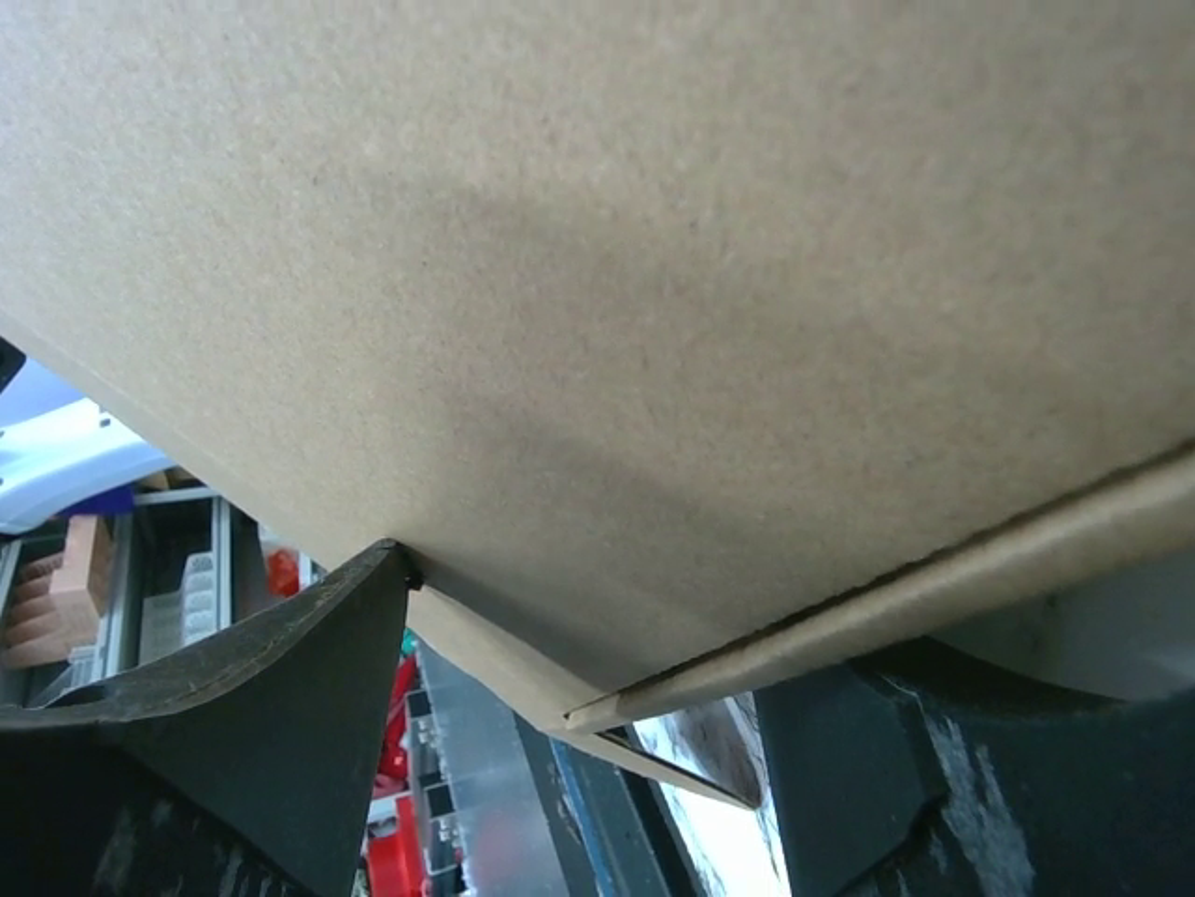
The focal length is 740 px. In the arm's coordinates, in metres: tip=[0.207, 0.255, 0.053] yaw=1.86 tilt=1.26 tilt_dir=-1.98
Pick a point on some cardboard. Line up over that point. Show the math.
Cardboard: pixel (682, 316)
Spot straight below the gripper: (572, 549)
Gap right in the image ≈ 0.073 m
Gap up in the image ≈ 0.048 m
Image right, in the arm's axes = (cos(yaw), sin(yaw)) = (cos(1.86), sin(1.86)) = (-0.285, 0.958)
Image up, in the arm's axes = (-sin(yaw), cos(yaw)) = (-0.958, -0.285)
Move = gap right × image right + gap up × image up = 0.073 × (-0.285, 0.958) + 0.048 × (-0.958, -0.285) = (-0.067, 0.056) m
Target = tip + move = (0.207, 0.255) + (-0.067, 0.056) = (0.140, 0.311) m
Length of the move = √((-0.067)² + 0.056²) = 0.087 m
Lined up already (within 0.02 m)? 0.087 ≥ 0.02, so no
